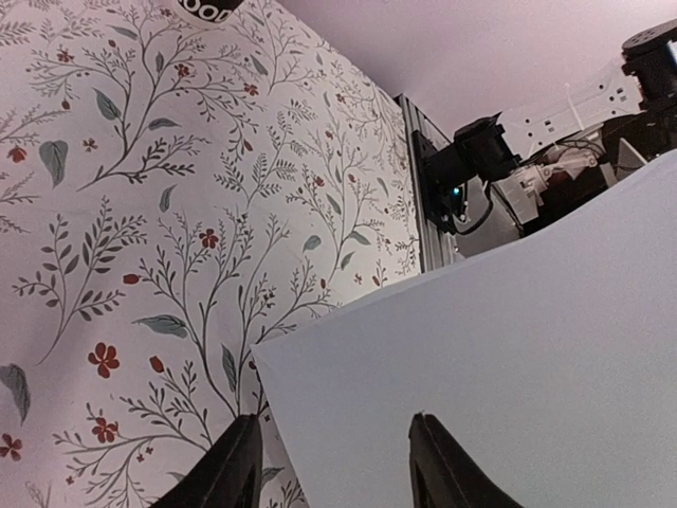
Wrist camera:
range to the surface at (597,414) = 100 mm.
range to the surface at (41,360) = 127 mm.
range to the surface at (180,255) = 208 mm.
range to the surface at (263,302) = 239 mm.
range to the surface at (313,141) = 364 mm.
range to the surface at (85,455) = 122 mm.
